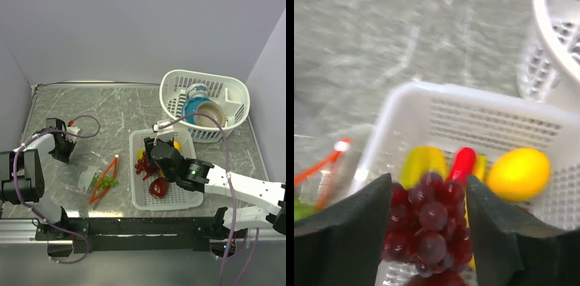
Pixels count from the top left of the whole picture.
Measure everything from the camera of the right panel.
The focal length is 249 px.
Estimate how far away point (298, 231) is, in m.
0.07
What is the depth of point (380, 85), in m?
0.43
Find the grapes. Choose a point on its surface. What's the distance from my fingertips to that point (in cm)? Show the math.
Where the fingertips would meet: at (427, 181), depth ≈ 14.9 cm
Grapes: at (433, 213), depth ≈ 16.8 cm
Ahead = object depth - fingertip depth = 16.8 - 14.9 = 1.9 cm
Right of the fingertips ≈ 0.3 cm
Down from the fingertips ≈ 2.4 cm
Straight-line distance = √(ahead² + right² + down²) = √(1.9² + 0.3² + 2.4²) = 3.1 cm
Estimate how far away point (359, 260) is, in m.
0.09
